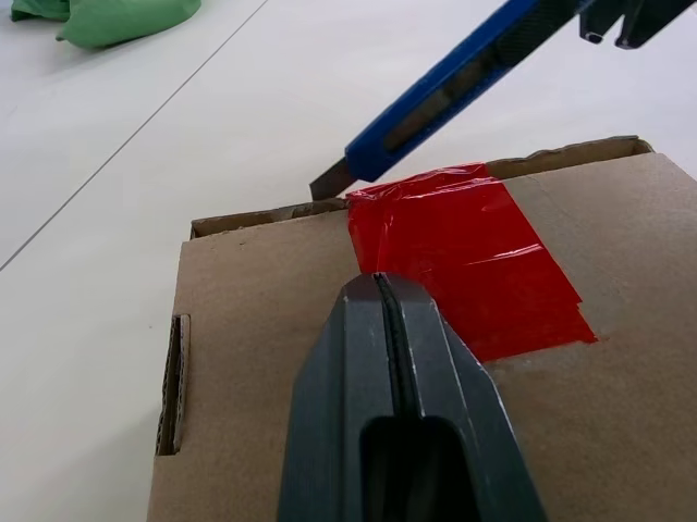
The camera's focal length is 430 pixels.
In camera coordinates, point (615, 484) has a depth of 7.2 centimetres.
Of the two, point (218, 288) and point (276, 375), the farther is point (218, 288).
Point (603, 243) appears at a camera distance of 10.9 centimetres.
By my estimate, point (192, 505) is 7.7 centimetres from the camera.
By my estimate, point (457, 61) is 11.1 centimetres from the camera.
Point (384, 133) has a depth from the camera of 12.1 centimetres.
